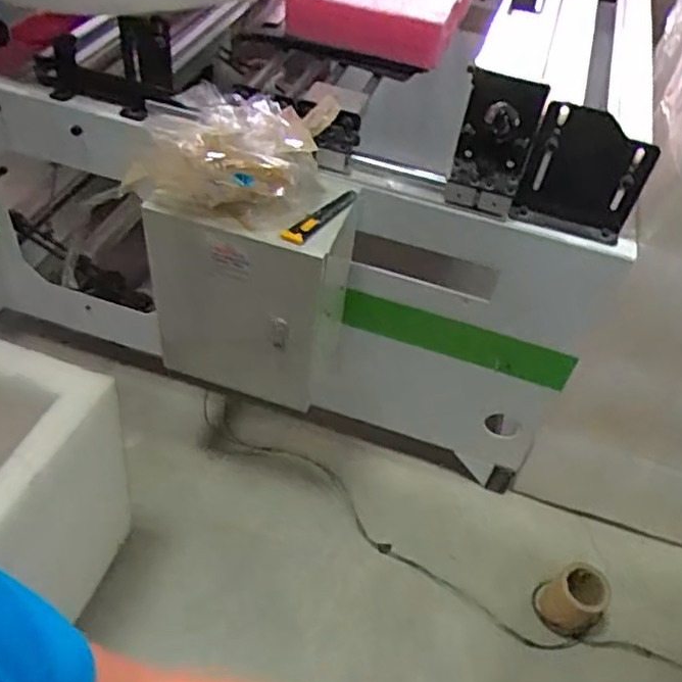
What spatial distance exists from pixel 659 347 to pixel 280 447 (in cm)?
82.4

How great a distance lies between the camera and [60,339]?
174.6 cm

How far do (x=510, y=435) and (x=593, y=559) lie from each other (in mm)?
332

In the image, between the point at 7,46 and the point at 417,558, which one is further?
the point at 417,558

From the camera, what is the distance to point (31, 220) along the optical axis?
1572 millimetres

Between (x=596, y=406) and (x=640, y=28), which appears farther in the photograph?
(x=640, y=28)

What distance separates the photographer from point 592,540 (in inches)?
58.29

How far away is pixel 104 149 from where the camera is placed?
119.5 cm

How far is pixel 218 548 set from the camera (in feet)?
4.945

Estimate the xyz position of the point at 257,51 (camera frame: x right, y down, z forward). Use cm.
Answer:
(-15.3, -53.2, 122.7)

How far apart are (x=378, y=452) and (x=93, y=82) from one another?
3.164ft

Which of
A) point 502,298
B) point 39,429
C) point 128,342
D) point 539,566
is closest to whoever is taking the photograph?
point 39,429

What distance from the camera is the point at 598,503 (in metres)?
1.495

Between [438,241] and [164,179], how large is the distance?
45.9cm

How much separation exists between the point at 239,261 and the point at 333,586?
2.607ft

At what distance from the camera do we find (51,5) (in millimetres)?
1070

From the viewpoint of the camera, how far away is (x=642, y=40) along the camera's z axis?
155.1 centimetres

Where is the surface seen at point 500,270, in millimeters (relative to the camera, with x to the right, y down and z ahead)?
(276, -122, 1152)

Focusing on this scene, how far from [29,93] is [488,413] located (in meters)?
1.081

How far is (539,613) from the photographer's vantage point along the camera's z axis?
1391 mm

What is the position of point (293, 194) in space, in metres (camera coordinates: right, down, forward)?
(-0.072, -0.223, 1.017)

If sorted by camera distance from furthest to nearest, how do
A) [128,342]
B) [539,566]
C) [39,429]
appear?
[128,342] > [539,566] > [39,429]

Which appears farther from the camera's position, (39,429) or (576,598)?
(576,598)
